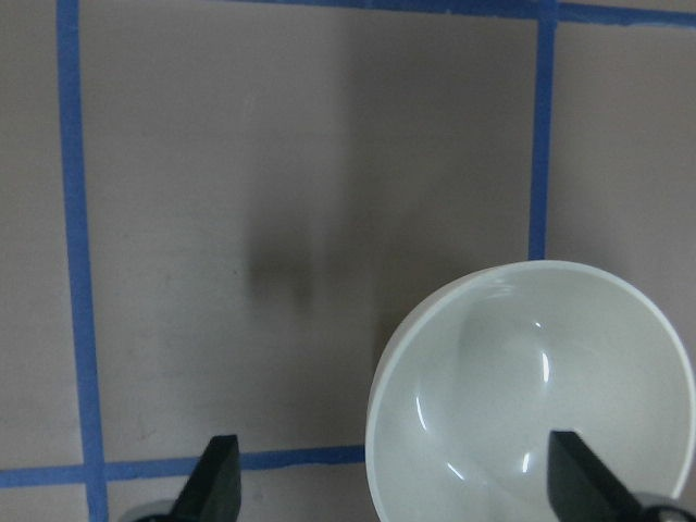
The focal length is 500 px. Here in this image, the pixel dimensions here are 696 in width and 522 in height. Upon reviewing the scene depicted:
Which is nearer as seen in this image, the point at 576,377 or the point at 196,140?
the point at 196,140

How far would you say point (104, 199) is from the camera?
0.238 m

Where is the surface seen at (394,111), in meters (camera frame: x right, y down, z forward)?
(0.022, -0.076, 0.253)

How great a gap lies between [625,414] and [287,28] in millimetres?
249

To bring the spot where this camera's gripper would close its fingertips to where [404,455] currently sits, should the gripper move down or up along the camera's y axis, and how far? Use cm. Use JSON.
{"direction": "down", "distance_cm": 4.1}

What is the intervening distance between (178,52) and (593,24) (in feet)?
0.689

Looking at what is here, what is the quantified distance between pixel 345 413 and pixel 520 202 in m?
0.146

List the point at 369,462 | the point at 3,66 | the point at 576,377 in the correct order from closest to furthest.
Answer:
the point at 369,462, the point at 3,66, the point at 576,377

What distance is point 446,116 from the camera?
0.844ft

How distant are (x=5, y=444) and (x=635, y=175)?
0.354m

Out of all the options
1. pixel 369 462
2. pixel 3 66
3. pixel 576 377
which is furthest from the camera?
pixel 576 377

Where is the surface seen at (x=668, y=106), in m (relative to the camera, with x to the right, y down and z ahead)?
(0.174, -0.086, 0.275)

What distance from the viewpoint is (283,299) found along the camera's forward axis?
0.257 m

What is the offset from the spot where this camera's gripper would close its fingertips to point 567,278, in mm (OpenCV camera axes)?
(80, -51, 56)

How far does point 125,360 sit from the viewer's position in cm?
24.9

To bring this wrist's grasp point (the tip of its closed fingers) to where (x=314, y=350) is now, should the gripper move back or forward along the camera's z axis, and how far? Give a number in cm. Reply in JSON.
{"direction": "forward", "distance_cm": 10.2}

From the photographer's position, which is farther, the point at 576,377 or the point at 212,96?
the point at 576,377

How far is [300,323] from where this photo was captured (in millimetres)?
259

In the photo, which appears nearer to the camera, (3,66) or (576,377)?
(3,66)

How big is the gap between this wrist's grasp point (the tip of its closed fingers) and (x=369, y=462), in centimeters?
4.7

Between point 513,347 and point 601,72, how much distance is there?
0.154m

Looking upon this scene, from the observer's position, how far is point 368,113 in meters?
0.251

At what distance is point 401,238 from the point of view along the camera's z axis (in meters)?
0.261

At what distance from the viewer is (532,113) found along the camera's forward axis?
26.4cm

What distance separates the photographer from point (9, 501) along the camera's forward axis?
0.249m

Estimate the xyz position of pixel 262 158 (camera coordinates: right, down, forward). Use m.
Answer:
(-0.043, -0.051, 0.246)

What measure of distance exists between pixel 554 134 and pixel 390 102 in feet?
0.294
